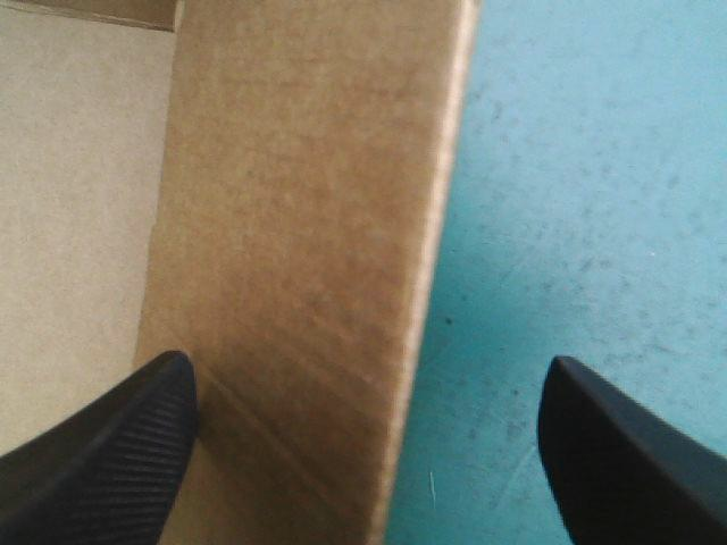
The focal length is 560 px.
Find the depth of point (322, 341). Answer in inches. ~3.6 inches
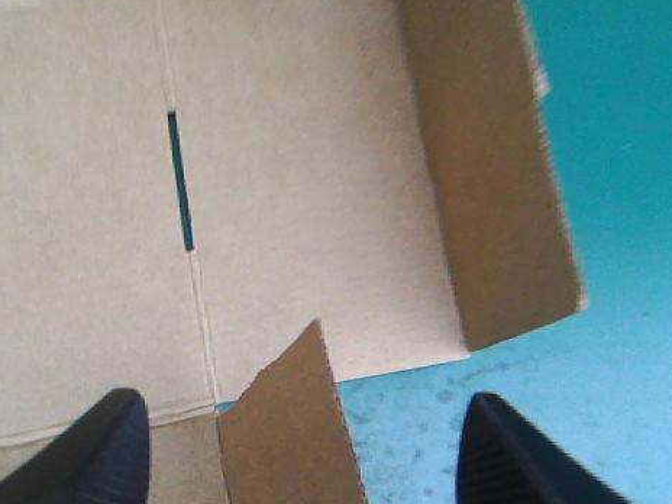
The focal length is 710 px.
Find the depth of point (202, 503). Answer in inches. ~10.5 inches
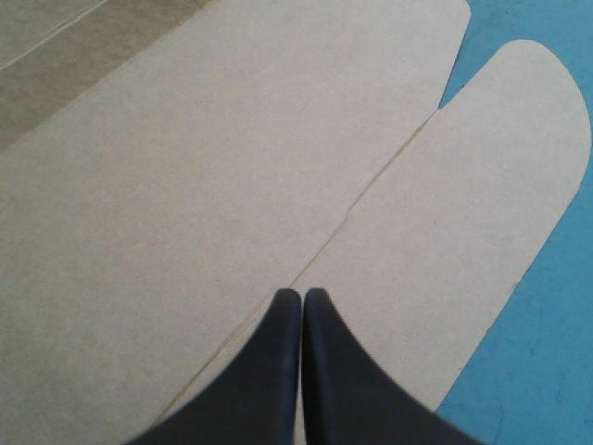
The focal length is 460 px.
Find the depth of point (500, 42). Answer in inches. ~13.7 inches
